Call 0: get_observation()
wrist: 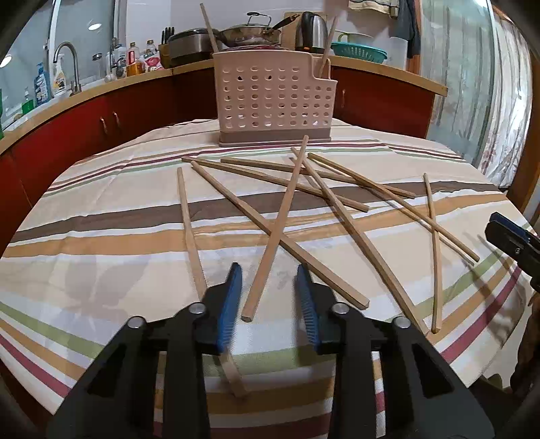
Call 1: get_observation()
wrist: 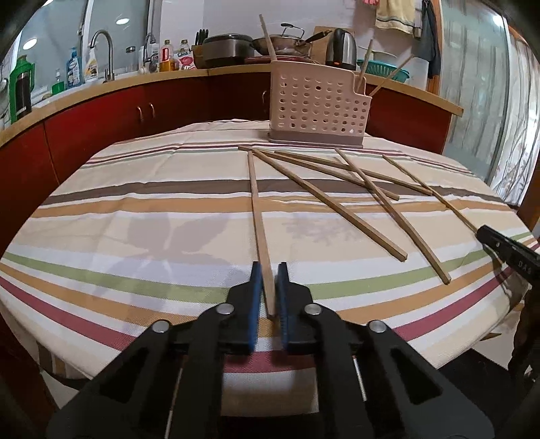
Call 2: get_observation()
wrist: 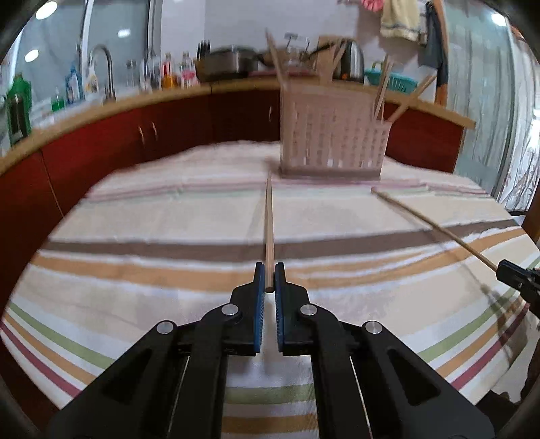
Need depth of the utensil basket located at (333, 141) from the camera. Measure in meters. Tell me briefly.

0.290 m, roughly.

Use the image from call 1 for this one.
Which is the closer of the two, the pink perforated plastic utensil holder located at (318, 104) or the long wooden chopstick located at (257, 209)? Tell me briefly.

the long wooden chopstick

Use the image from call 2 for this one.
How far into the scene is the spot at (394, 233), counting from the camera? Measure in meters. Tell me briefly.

Roughly 0.216 m from the viewpoint.

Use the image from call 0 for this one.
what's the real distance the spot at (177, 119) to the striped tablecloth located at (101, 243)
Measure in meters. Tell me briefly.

About 0.932 m.

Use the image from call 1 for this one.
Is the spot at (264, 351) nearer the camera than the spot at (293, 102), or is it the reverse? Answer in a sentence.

The spot at (264, 351) is in front.

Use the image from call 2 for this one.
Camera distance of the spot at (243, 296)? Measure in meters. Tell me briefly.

Looks like 0.089 m.

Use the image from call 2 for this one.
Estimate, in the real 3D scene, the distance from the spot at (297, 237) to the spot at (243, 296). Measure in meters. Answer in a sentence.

I get 0.132 m.

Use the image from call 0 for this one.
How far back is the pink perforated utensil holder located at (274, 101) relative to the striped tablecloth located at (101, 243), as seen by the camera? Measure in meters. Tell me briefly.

0.118 m.

